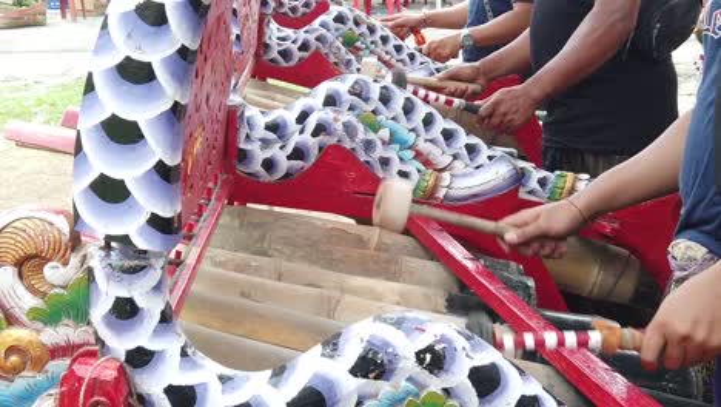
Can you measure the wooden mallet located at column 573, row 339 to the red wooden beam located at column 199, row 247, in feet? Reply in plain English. The vector from the wooden mallet located at column 573, row 339 to the red wooden beam located at column 199, row 247 has a length of 2.2 feet.
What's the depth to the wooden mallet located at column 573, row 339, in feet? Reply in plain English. The distance between the lens and the wooden mallet located at column 573, row 339 is 6.2 feet.
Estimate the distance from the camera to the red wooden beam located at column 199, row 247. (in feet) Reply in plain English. The red wooden beam located at column 199, row 247 has a depth from the camera of 7.2 feet.
